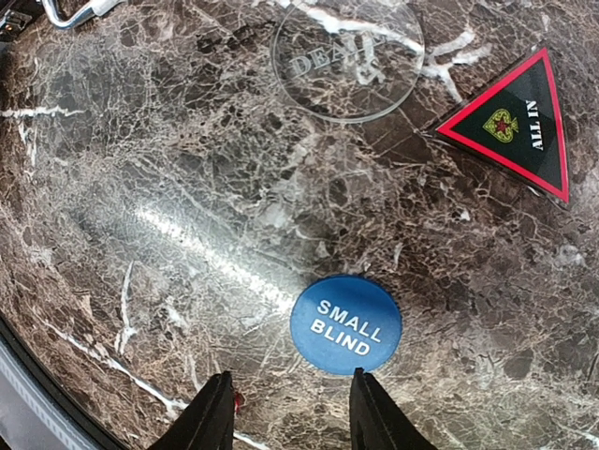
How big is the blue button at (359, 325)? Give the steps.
True span ≈ 4.8 cm
Edge pixels: (290, 325), (401, 325)
Span in the image = 401 - 290 = 111 px
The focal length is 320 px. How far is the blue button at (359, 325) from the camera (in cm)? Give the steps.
Distance = focal length × true span / span in the image = 320 × 4.8 / 111 = 13.8 cm
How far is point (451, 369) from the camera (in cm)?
12.4
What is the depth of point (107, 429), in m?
0.212
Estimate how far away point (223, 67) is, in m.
0.130
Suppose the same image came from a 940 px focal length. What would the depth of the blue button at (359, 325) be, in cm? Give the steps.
Distance = focal length × true span / span in the image = 940 × 4.8 / 111 = 40.6 cm
